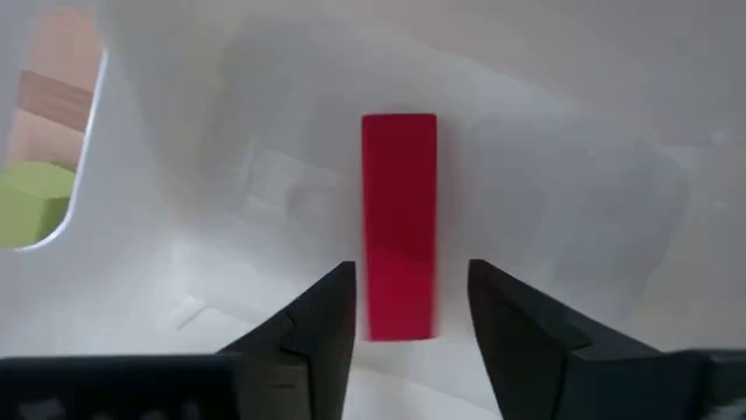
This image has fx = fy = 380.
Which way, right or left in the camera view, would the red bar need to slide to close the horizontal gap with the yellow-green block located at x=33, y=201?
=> left
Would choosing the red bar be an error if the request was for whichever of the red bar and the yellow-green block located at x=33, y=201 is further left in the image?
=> yes
